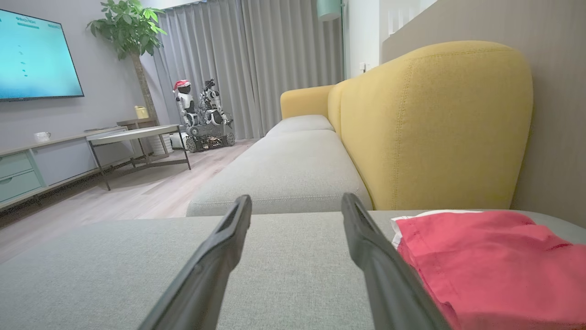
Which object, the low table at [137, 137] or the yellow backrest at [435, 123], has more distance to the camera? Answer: The low table, by depth.
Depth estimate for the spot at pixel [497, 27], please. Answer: It's roughly 55.0 centimetres from the lens.
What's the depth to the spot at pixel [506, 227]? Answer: Estimated at 23.3 centimetres.
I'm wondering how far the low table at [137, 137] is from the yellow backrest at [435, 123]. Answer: That's roughly 227.6 centimetres.
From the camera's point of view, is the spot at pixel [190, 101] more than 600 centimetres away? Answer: no
